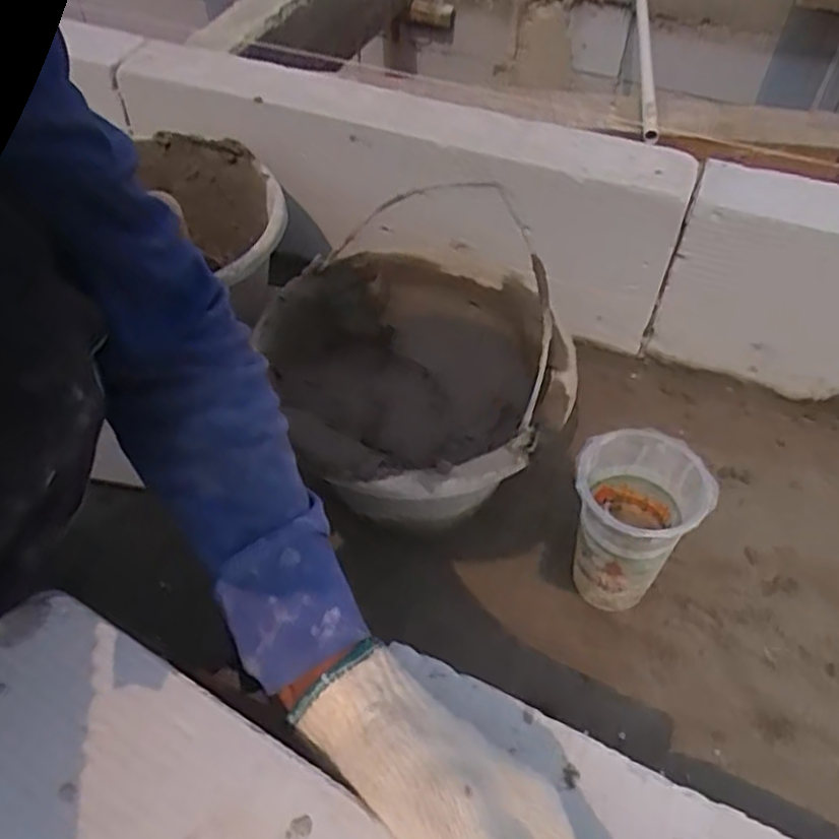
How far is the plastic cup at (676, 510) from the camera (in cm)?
58.5
